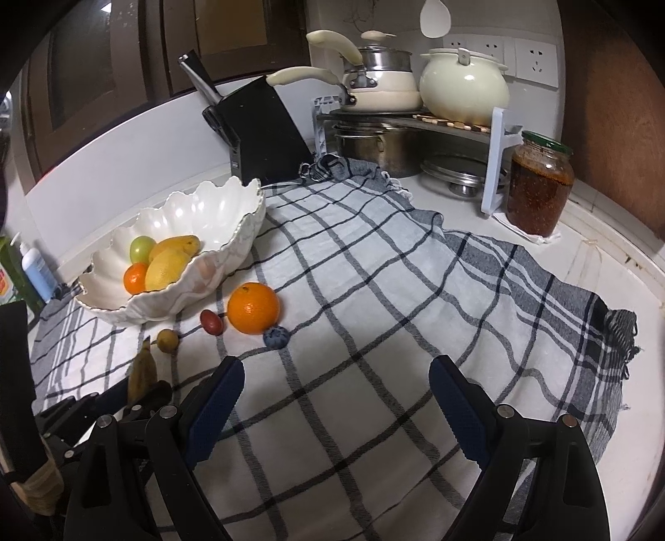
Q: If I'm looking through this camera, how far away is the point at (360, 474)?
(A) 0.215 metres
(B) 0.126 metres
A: (B)
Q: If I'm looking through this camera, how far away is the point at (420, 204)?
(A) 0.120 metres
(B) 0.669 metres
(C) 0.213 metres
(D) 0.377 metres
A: (D)
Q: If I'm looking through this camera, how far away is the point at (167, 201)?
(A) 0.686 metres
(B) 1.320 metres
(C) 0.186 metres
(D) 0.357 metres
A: (D)
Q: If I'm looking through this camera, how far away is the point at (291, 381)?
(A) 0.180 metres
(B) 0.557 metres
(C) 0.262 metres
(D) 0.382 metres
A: (A)
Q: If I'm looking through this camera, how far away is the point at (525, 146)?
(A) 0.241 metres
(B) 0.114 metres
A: (A)
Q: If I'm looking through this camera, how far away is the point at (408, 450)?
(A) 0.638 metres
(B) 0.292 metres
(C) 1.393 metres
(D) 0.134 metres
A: (D)
